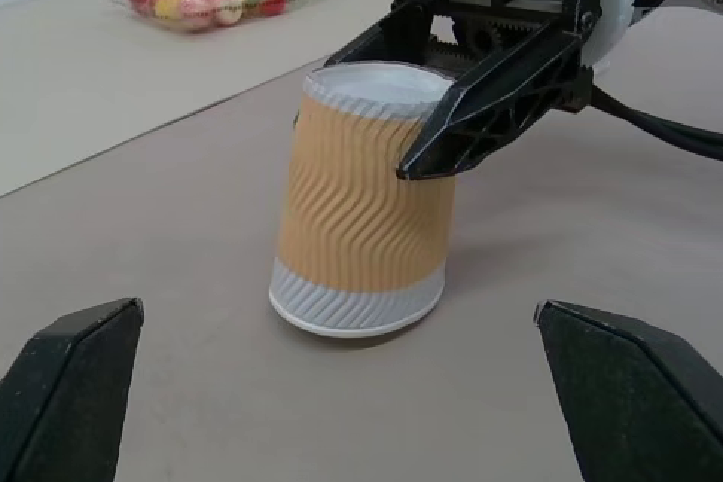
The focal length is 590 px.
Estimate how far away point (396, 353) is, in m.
0.224
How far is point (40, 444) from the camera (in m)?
0.064
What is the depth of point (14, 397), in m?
0.067
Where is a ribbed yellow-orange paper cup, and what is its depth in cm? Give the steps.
Position in the image: (366, 232)
Endpoints: (348, 337), (392, 64)
Apparent size = √((392 − 348)² + (337 − 64)²) = 277 px
Actual size ≈ 10.1 cm
Depth = focal length × actual size ÷ apparent size = 590 × 10.1 ÷ 277 = 21.5 cm
